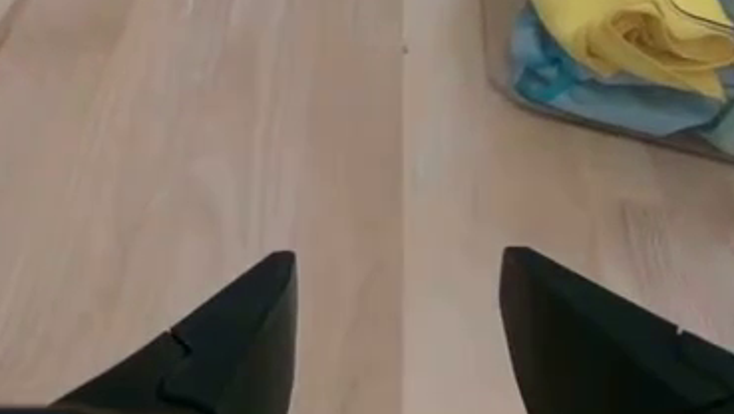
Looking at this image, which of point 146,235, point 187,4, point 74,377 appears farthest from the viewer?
point 187,4

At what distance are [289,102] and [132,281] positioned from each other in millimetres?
114

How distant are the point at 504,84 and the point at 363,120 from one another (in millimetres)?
92

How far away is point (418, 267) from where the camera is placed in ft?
0.892

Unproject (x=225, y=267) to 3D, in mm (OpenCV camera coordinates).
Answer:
(-54, 23, 247)

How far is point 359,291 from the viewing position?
258mm

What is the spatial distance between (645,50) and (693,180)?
0.271 feet

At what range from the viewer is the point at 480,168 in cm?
31.2

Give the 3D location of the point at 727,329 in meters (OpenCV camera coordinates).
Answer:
(0.161, 0.055, 0.300)

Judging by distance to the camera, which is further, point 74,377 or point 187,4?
point 187,4

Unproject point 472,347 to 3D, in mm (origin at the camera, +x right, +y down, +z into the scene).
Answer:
(41, 54, 259)

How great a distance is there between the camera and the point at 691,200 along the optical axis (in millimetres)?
341

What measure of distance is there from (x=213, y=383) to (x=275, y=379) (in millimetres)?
24

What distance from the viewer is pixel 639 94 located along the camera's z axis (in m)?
0.335

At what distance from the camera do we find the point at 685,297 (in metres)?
0.304

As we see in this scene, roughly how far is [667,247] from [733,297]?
1.41 inches

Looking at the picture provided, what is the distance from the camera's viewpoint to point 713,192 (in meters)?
0.350

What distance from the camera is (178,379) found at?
2.49 inches

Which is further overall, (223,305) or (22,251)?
(22,251)

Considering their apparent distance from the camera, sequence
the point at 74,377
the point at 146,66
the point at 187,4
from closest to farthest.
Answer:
the point at 74,377
the point at 146,66
the point at 187,4

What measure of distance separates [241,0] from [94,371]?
0.202 m

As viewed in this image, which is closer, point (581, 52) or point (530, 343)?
point (530, 343)

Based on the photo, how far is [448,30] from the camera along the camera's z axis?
0.364 meters
